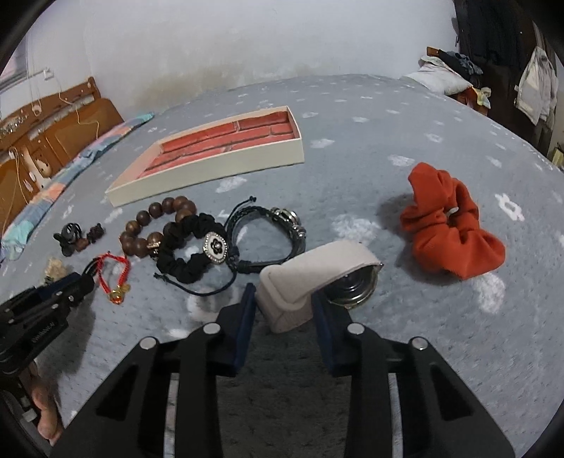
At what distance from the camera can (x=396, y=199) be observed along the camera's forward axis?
0.186m

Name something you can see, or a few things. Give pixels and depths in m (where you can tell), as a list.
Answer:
- black scrunchie (192, 247): 0.182 m
- orange scrunchie (448, 236): 0.101 m
- leather bracelet (271, 233)
- cream band (317, 278)

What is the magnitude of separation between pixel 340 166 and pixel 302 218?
0.105 meters

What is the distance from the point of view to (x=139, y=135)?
803mm

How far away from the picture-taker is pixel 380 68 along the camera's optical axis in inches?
45.30

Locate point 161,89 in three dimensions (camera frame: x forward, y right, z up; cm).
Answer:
(118.5, -90.7, 106.9)

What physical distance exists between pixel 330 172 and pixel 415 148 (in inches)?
6.23

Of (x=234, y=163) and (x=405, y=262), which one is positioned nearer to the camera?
(x=405, y=262)

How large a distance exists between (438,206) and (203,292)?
0.174 metres

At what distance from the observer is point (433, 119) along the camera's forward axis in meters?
0.384

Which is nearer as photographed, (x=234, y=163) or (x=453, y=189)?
(x=453, y=189)

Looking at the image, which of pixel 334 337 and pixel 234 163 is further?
pixel 234 163

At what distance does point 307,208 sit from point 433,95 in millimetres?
994

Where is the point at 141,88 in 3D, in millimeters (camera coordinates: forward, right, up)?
(1139, -1083, 1100)

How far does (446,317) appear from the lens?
0.102 m

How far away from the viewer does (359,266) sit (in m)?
0.112

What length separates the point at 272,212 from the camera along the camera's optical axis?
17.9cm

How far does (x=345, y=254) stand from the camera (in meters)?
0.114
